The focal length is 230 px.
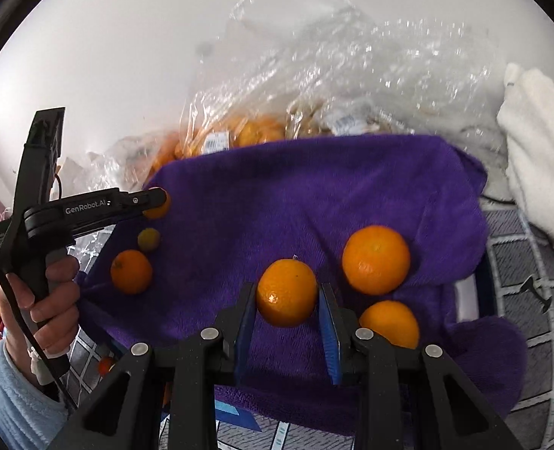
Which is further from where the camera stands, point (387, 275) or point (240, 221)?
point (240, 221)

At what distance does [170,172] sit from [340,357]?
0.28 m

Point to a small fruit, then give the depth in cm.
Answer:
(148, 239), 21.3 cm

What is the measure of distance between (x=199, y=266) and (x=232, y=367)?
0.432 ft

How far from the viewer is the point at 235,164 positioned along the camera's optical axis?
0.24 meters

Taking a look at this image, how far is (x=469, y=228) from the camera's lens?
0.336 ft

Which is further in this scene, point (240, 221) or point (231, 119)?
point (231, 119)

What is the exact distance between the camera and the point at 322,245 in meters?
0.16

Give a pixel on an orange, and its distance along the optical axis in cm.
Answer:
[131, 272], 17.2 cm

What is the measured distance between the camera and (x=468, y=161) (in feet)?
0.45

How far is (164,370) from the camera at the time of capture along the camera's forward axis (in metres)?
0.06

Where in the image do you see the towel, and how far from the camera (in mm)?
(301, 199), 198 mm

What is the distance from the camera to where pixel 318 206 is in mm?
188

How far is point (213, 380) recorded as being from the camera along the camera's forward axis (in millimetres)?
64

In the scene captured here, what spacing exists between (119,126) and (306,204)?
53.2cm

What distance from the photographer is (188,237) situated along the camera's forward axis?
0.703 ft

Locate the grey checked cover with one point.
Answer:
(548, 313)

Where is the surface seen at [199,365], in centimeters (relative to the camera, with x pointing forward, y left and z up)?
(6.0, 2.4, -4.3)

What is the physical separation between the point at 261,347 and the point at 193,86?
0.36 m

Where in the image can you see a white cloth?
(540,169)

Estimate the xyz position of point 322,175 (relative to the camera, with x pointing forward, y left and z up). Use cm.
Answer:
(20.6, -4.1, 4.5)
